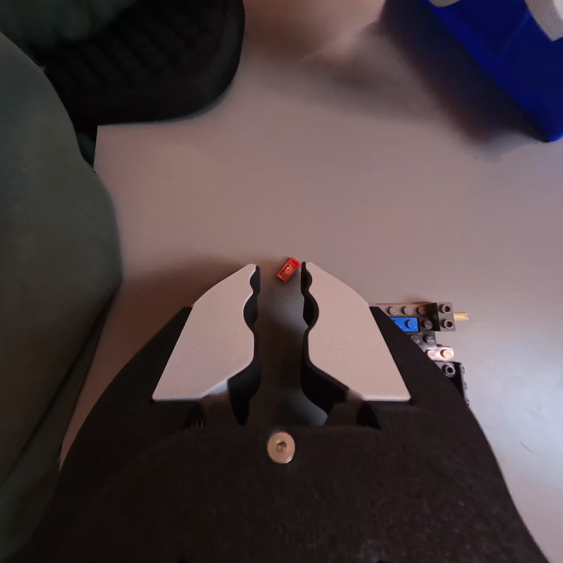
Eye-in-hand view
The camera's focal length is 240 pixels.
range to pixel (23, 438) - 4.9 inches
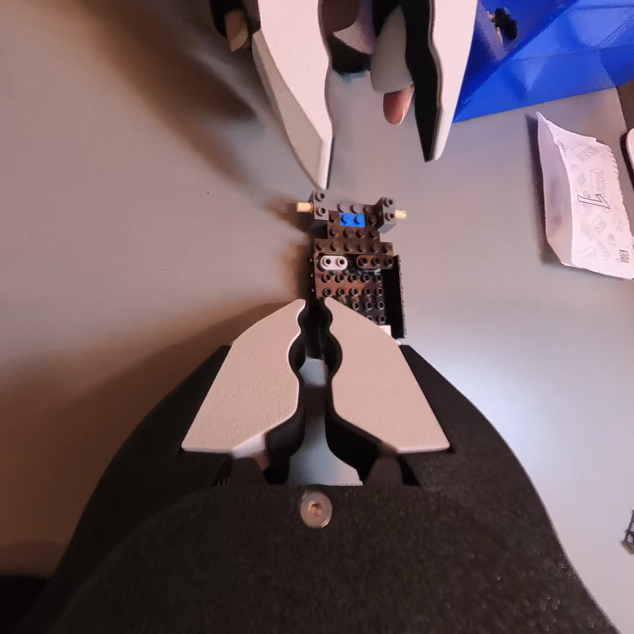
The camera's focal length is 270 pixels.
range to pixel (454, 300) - 7.1 inches
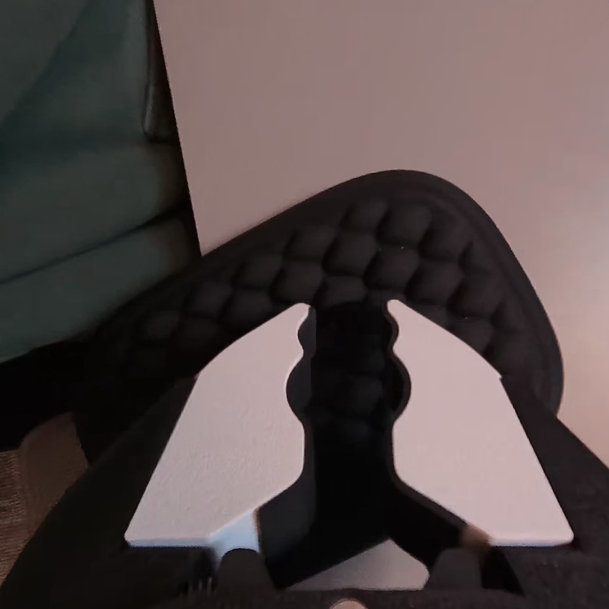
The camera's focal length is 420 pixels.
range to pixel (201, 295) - 6.4 inches
